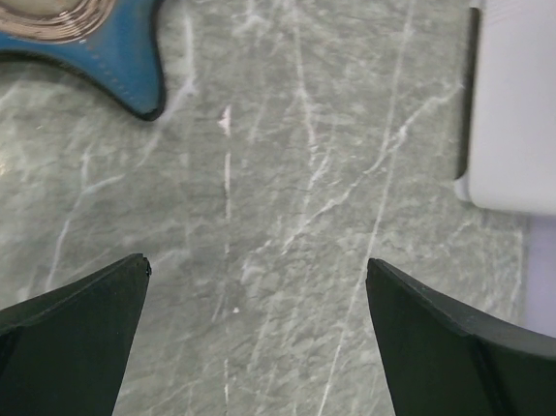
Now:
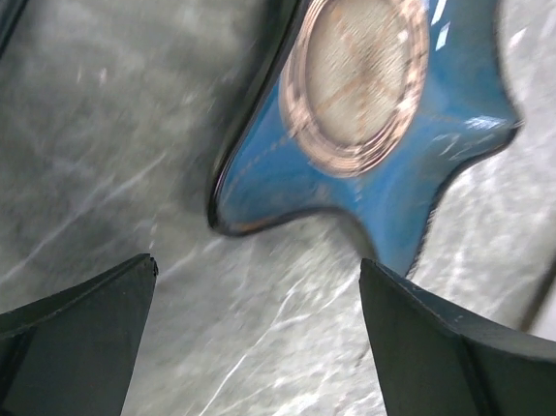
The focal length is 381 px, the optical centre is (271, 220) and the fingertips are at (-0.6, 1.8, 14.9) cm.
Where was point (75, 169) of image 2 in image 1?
out of view
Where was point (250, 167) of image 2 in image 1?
out of view
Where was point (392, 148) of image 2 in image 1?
[112, 6]
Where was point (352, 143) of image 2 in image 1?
[56, 13]
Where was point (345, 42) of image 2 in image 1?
out of view
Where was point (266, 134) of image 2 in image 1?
out of view
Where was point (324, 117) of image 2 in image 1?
out of view
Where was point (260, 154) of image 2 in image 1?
out of view
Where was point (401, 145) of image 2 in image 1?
[120, 1]
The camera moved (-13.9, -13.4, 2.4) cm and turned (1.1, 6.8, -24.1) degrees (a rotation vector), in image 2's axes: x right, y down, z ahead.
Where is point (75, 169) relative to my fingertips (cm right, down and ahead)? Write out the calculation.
In image 1: out of view, so can't triangulate
Depth by eye ≈ 13.1 cm
Right of the camera = (x - centre x) × depth / focal length = (75 - 271) × 13.1 / 381 = -6.7 cm
Down from the camera = (y - centre y) × depth / focal length = (169 - 220) × 13.1 / 381 = -1.8 cm
Offset = (right, down, depth) - fingertips = (-6.7, -1.8, 13.1) - (-0.6, 1.8, 14.9) = (-6.1, -3.6, -1.8) cm
Would closing now pinch that exact spot? no
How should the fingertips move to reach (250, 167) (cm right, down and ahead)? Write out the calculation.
In image 1: out of view, so can't triangulate
Depth by eye ≈ 15.3 cm
Right of the camera = (x - centre x) × depth / focal length = (250 - 271) × 15.3 / 381 = -0.8 cm
Down from the camera = (y - centre y) × depth / focal length = (167 - 220) × 15.3 / 381 = -2.1 cm
Offset = (right, down, depth) - fingertips = (-0.8, -2.1, 15.3) - (-0.6, 1.8, 14.9) = (-0.2, -3.9, 0.4) cm
Would closing now pinch that exact spot? no
